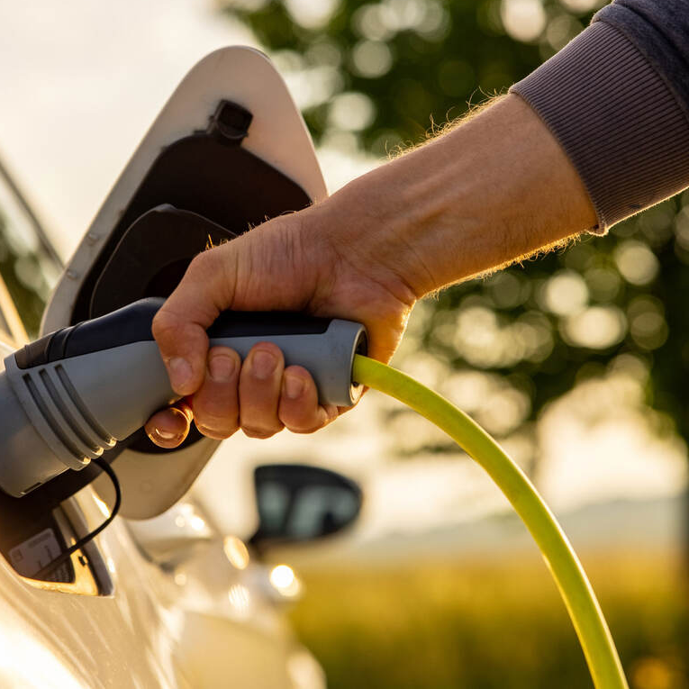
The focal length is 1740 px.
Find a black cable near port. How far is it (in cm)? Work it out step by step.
Pixel: (89, 533)
Opposite edges: (42, 579), (118, 478)
Size in pixels = √((118 − 42)² + (579 − 478)²) = 126 px
Real size ≈ 5.7 cm
Distance = focal length × real size / size in pixels = 1740 × 5.7 / 126 = 78.7 cm
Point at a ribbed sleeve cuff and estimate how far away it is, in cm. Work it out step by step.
Pixel: (614, 123)
Opposite edges: (566, 46), (664, 197)
Size in pixels = √((664 − 566)² + (197 − 46)²) = 180 px
Real size ≈ 9.5 cm
Distance = focal length × real size / size in pixels = 1740 × 9.5 / 180 = 91.8 cm
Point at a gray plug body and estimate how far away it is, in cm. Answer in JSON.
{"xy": [120, 385], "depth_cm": 78.4}
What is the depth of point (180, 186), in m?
0.864
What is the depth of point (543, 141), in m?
0.918
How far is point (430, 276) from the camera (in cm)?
93.4
